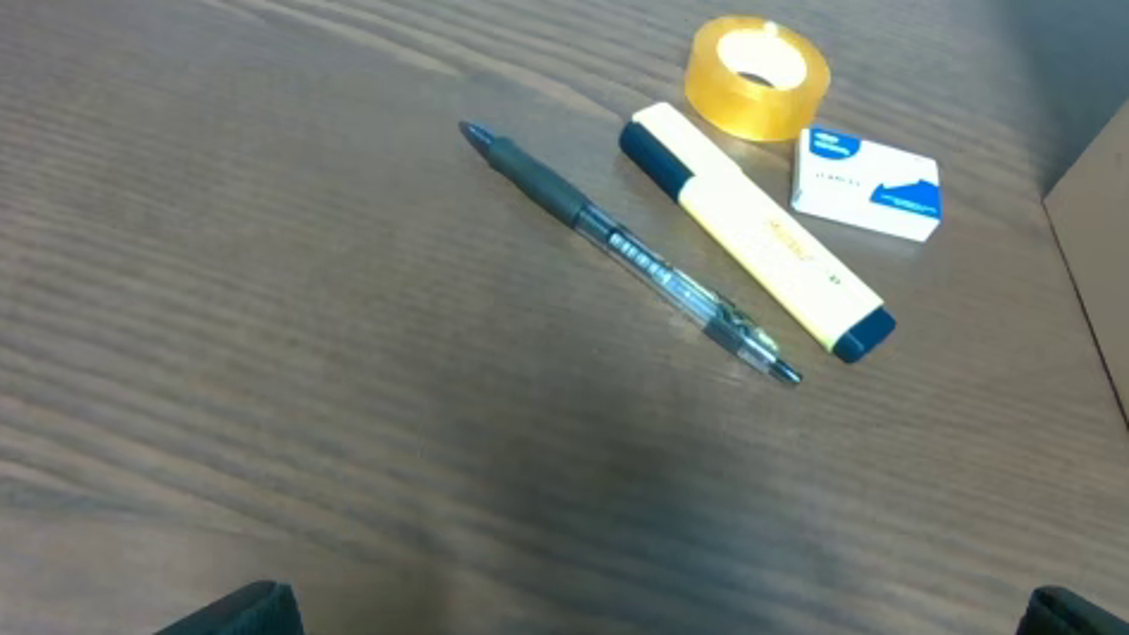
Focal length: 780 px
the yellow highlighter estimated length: 4.6 in
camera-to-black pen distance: 10.0 in
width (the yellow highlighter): 0.9 in
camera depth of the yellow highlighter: 10.0 in
